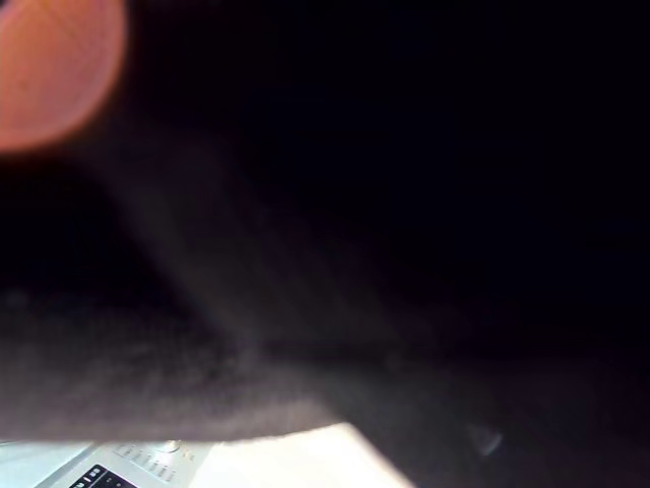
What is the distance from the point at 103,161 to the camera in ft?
0.230

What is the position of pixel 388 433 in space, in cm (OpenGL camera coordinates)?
(1.2, -3.8, -6.6)

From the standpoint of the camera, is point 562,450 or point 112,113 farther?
point 112,113

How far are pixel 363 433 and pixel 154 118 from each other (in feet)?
0.278

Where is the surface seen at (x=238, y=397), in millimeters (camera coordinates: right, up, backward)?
(-20, -30, -64)

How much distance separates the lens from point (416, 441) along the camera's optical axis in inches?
2.55

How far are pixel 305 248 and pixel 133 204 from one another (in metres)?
0.040

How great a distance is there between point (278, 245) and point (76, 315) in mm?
41

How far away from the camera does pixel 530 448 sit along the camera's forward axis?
0.206 feet

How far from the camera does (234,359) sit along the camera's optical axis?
0.217ft

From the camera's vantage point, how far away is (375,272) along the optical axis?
0.070 m

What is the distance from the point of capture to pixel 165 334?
0.064m

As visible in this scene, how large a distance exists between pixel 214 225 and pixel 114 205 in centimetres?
2.2

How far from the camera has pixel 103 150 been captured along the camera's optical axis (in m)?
0.071

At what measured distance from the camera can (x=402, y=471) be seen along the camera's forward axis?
6.4 centimetres

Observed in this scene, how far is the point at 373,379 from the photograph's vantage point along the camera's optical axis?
0.068 metres

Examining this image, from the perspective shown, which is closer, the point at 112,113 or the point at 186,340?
the point at 186,340

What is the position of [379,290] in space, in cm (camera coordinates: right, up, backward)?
(1.1, -0.8, -7.1)

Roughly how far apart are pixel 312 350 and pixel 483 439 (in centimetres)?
4.0

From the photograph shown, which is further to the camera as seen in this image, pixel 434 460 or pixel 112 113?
pixel 112 113

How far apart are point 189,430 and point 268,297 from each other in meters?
0.030
